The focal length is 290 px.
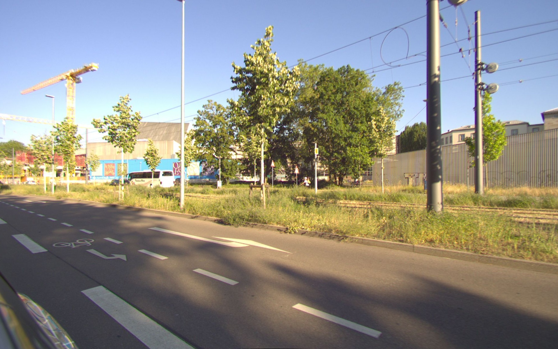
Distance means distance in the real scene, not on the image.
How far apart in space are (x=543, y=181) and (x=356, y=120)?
2075cm

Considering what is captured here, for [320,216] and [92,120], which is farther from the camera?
[92,120]

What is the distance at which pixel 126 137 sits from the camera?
56.5 feet

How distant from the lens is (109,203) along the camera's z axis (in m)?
15.4

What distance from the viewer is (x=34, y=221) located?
9915 millimetres

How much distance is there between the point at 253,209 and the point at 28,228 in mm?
6744

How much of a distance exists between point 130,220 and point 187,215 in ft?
6.20

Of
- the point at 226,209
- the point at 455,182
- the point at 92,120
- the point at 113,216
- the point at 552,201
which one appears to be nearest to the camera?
the point at 226,209

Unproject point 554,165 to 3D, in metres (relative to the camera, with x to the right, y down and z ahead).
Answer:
(26.78, -0.80, 27.79)

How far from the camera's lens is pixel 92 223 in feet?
31.0

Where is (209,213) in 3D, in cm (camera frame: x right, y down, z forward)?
(-220, 131, 973)

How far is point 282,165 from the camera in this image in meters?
44.5

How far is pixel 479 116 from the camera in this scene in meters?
26.8

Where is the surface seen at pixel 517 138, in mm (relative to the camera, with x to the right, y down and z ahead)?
(24847, -3511, 29689)

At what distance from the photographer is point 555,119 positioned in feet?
261

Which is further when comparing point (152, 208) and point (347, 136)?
point (347, 136)

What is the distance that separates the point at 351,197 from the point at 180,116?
35.1 feet

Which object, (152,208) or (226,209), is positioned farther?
(152,208)

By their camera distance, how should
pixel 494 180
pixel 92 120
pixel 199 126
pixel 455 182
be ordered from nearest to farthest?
pixel 92 120 → pixel 494 180 → pixel 455 182 → pixel 199 126

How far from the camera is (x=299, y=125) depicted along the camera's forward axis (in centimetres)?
5374

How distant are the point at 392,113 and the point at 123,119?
47411 mm

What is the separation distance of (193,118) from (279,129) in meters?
14.5

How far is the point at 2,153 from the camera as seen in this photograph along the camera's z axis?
1533 inches
